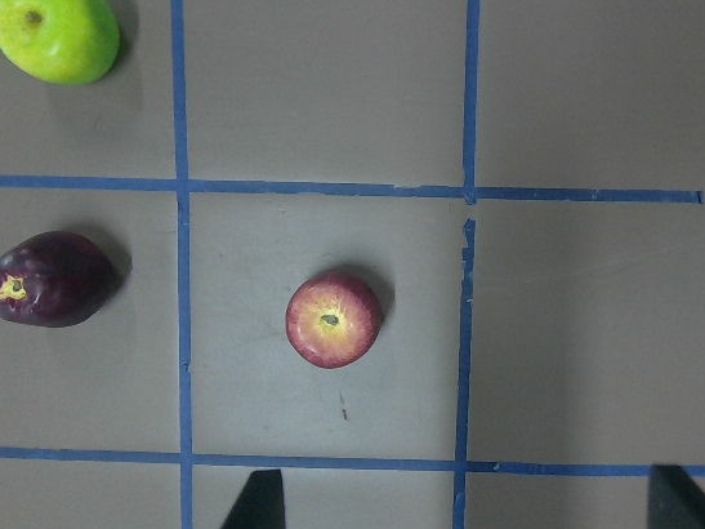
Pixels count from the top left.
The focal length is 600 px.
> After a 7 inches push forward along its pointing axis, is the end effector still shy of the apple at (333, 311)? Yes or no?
yes
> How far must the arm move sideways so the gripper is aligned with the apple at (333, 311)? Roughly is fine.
3 inches to the left
